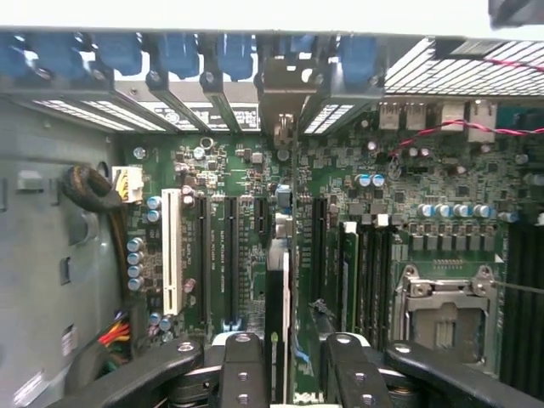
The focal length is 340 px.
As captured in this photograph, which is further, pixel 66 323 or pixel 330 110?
pixel 66 323

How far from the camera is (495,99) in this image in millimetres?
201

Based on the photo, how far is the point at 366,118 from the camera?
0.747 feet

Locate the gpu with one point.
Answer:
(277,288)

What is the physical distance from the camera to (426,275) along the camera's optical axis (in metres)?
0.24

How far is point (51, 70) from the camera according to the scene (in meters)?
0.12

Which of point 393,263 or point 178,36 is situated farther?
point 393,263

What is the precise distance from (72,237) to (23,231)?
0.123ft

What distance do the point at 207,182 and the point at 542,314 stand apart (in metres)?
0.26

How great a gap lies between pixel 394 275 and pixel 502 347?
0.327ft

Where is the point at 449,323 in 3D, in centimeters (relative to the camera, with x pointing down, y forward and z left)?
(8.5, 24.3, -13.0)

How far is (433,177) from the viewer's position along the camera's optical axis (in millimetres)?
237

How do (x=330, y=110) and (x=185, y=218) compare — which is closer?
(x=330, y=110)

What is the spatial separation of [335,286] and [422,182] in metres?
0.10

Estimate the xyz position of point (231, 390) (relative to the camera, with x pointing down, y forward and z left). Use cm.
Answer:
(4.3, 7.7, 0.9)

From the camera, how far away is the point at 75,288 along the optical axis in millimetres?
187

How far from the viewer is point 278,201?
17.5cm

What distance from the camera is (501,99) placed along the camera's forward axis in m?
0.20
